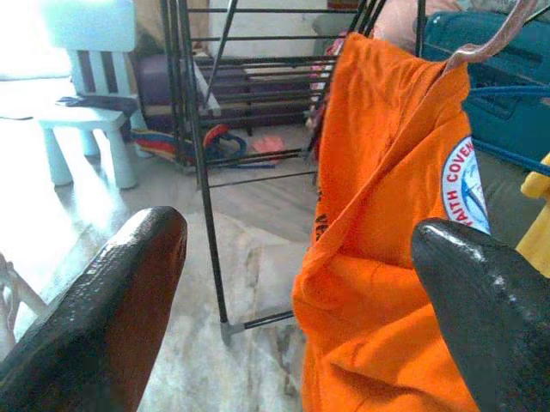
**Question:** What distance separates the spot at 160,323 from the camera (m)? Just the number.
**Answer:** 0.082

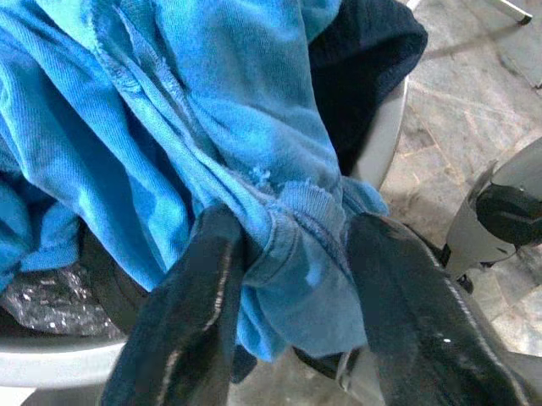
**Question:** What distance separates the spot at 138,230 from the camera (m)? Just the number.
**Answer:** 0.113

